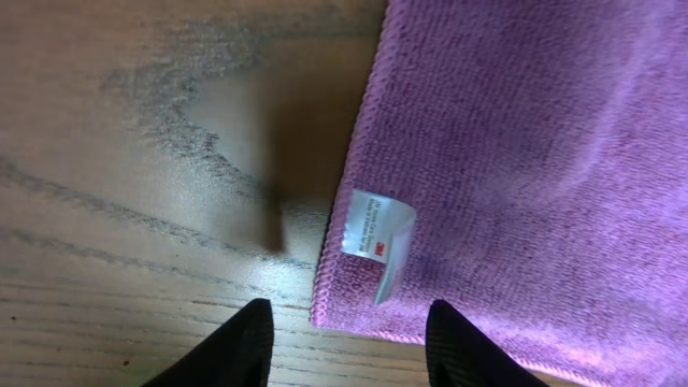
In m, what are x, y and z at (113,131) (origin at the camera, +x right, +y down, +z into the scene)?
(-0.065, -0.017, 0.096)

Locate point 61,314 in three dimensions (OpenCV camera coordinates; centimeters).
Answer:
(-9.3, 3.9, 11.3)

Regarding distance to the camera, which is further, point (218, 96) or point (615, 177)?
point (615, 177)

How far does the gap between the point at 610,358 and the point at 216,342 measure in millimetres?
157

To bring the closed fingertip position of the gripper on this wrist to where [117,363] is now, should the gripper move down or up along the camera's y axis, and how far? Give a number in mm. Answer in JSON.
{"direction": "down", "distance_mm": 26}

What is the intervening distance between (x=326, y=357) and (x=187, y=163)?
0.278 feet

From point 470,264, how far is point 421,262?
0.018 metres

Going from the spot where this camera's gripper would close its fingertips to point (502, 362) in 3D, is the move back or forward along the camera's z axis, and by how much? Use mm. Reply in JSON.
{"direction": "back", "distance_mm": 34}

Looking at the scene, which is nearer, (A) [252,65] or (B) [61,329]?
(A) [252,65]

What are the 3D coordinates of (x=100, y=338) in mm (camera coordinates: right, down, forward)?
(-84, 49, 118)

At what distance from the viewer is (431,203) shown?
10.8cm

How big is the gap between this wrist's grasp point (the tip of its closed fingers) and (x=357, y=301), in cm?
2.0

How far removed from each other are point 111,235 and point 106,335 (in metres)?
0.039

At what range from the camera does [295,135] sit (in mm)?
101

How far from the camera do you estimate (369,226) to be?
10.6cm

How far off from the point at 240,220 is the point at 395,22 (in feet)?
0.238

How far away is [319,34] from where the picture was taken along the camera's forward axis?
0.093 meters

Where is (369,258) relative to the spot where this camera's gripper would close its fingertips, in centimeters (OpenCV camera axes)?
(0.8, -1.3, 1.4)

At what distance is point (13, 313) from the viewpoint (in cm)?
11.1

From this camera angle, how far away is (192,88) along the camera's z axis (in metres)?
0.094

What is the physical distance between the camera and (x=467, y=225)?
0.112m

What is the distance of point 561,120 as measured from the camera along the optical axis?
10.5cm

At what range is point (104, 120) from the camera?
0.095 meters

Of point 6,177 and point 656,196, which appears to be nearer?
point 6,177

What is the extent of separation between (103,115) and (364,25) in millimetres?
75
